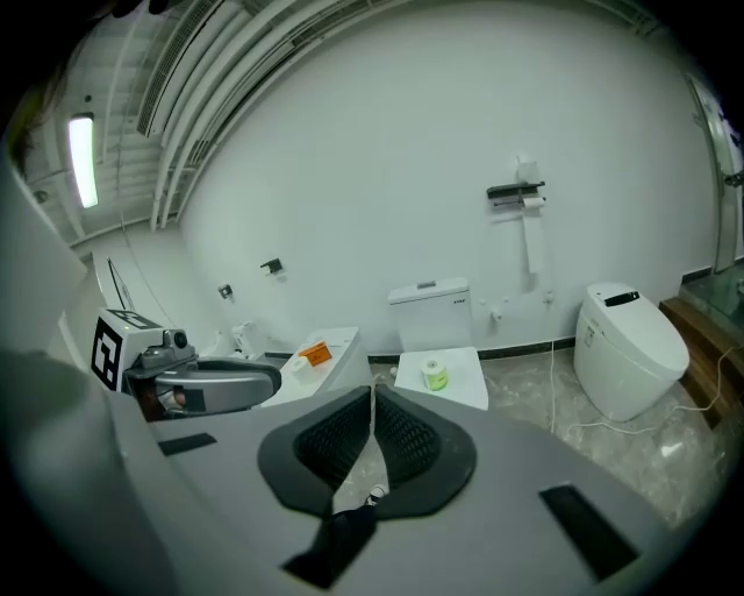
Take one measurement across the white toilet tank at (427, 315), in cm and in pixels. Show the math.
True size ~ 34.1 cm
Edge pixels: (396, 319), (470, 311)
Apparent size = sqrt((470 - 396)**2 + (319 - 311)**2) = 74 px
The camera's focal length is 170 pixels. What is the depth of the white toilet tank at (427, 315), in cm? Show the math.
Depth = focal length * true size / apparent size = 170 * 34.1 / 74 = 78.3 cm
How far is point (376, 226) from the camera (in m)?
1.044
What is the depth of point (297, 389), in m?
0.770
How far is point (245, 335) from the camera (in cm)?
141.2
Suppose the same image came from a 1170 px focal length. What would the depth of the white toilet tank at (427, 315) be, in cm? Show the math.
Depth = focal length * true size / apparent size = 1170 * 34.1 / 74 = 539.1 cm
